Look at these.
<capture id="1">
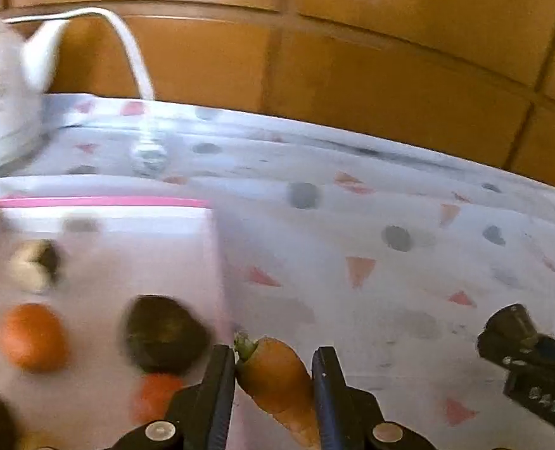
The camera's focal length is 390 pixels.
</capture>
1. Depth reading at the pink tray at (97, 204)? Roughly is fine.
about 0.28 m
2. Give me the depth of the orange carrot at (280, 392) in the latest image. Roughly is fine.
about 0.11 m
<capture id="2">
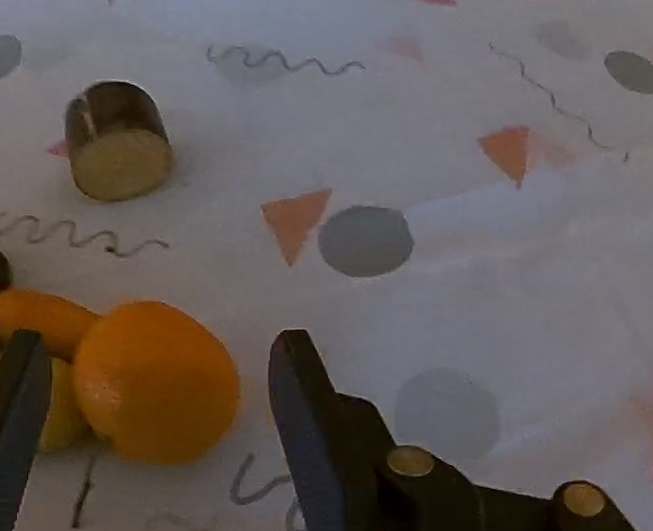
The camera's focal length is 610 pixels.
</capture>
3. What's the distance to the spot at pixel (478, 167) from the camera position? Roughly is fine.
about 0.21 m
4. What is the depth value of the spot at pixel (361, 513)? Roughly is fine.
about 0.08 m
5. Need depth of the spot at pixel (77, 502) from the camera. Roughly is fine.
about 0.14 m
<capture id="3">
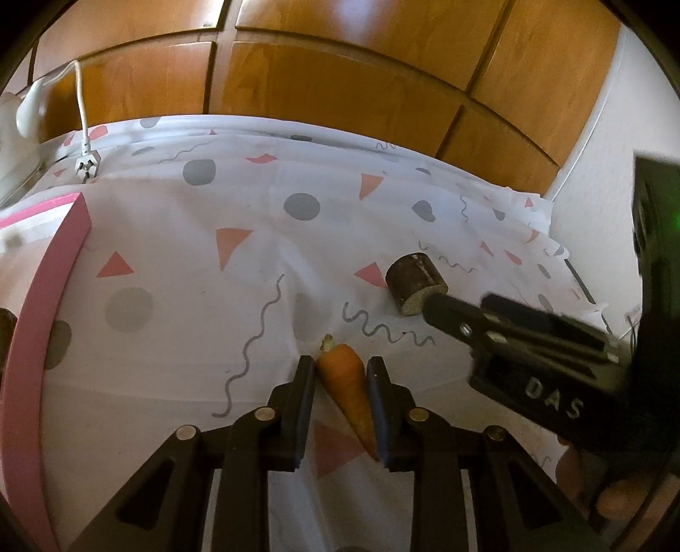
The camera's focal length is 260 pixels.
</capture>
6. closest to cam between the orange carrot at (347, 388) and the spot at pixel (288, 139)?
the orange carrot at (347, 388)
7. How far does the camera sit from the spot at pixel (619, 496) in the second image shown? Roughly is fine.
about 0.14 m
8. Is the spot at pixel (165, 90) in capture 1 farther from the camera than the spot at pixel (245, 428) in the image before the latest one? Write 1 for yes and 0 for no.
1
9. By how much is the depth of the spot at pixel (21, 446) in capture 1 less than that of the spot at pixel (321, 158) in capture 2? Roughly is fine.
0.09 m
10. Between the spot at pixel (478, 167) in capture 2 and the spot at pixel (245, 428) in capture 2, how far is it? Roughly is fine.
about 0.12 m
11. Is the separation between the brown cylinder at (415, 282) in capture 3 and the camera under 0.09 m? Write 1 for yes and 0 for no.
0
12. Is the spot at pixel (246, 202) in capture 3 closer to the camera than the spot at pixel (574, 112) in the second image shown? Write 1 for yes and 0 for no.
1
